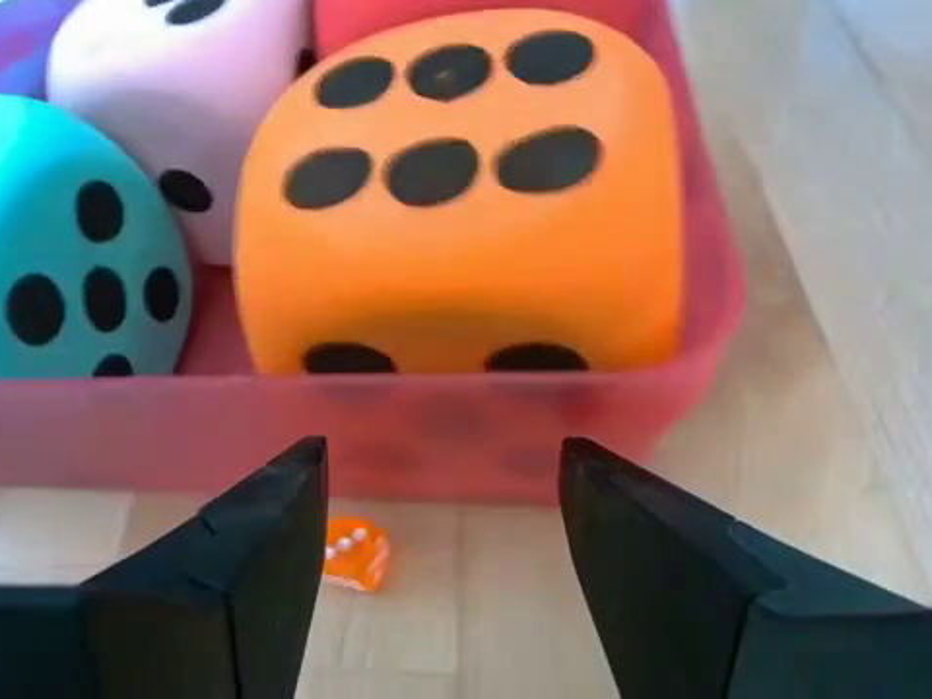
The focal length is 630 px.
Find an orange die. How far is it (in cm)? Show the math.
Pixel: (459, 206)
Endpoints: (240, 194), (681, 188)
Apparent size = sqrt((681 - 240)^2 + (194 - 188)^2) = 441 px
Real size: about 8.5 cm
Distance from the camera = focal length * real size / apparent size = 630 * 8.5 / 441 = 12.1 cm
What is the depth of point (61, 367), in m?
0.16
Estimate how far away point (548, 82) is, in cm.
12.9
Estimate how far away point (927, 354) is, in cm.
16.2
